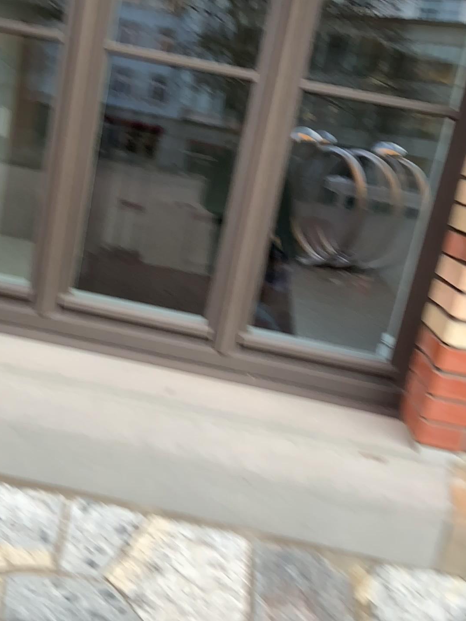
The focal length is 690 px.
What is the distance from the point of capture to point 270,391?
2084 mm

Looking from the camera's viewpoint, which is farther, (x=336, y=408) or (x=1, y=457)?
(x=336, y=408)

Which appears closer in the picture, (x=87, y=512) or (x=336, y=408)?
(x=87, y=512)

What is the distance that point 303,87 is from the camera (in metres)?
2.06

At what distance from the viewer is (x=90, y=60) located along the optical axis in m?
1.96

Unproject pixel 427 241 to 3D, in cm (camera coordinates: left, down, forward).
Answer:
(-57, -20, 205)

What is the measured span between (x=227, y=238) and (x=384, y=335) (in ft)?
2.15

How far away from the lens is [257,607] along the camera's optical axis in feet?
6.50

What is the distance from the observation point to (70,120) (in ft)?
6.51

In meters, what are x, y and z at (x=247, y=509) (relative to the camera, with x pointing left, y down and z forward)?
(-0.04, 0.54, 1.90)

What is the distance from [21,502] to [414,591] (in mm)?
1105

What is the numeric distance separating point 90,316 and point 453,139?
1.20 meters

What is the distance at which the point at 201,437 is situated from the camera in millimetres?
1903

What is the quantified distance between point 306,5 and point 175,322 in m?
1.00

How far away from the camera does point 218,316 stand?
2.13 meters

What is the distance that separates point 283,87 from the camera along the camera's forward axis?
1973mm

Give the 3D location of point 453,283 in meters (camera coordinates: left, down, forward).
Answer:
(-0.58, -0.07, 1.86)

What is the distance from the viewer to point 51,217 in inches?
81.3

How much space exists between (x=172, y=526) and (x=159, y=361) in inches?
18.6

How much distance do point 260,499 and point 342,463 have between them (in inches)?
9.5

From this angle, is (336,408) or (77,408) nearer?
(77,408)
